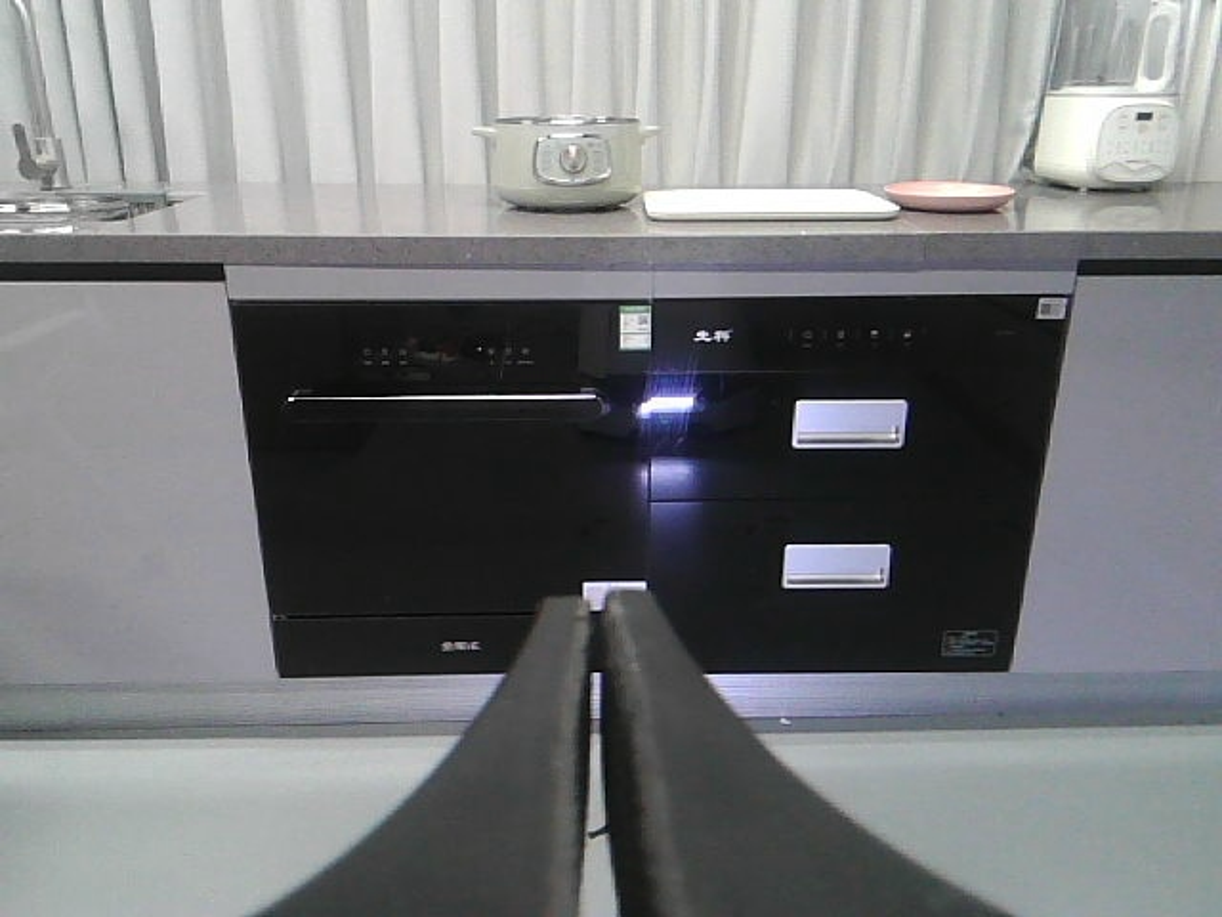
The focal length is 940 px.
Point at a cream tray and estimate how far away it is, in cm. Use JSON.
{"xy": [768, 203], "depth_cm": 153.4}
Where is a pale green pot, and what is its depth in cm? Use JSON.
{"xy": [568, 161], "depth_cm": 140.9}
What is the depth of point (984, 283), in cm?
126.0
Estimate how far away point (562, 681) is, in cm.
9.2
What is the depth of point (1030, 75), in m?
1.820
